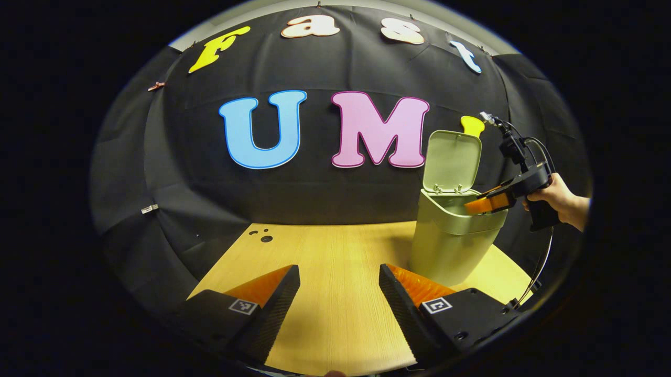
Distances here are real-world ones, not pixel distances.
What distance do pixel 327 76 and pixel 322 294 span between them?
725 millimetres

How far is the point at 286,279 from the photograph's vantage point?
111 millimetres

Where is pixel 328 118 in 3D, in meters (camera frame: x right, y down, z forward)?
(-0.023, -0.267, 0.477)

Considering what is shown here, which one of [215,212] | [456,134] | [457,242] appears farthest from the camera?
[215,212]

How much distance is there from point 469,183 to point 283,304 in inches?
22.52

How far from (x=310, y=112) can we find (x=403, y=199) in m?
0.512

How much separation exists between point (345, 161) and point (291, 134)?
20.3cm

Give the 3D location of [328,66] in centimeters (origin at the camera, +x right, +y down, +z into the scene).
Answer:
(-2.4, -46.6, 39.1)

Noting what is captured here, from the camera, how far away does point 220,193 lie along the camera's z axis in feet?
1.832

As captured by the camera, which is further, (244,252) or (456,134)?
(244,252)

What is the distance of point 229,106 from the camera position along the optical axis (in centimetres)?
40.8

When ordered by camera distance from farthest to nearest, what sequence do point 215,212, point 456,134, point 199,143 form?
point 215,212 → point 199,143 → point 456,134

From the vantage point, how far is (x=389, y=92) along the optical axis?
1.459 feet

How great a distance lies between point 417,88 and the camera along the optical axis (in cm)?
43.3

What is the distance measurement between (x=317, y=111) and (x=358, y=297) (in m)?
0.619

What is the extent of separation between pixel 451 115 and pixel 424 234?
1.748 ft

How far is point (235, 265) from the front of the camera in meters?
0.434

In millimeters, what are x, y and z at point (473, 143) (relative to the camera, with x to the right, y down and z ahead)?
(404, -167, 347)

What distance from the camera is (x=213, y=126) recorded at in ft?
1.417

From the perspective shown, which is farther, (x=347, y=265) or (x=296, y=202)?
(x=296, y=202)

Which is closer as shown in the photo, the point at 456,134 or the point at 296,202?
the point at 456,134

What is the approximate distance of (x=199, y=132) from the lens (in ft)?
1.408

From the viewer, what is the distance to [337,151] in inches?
21.02
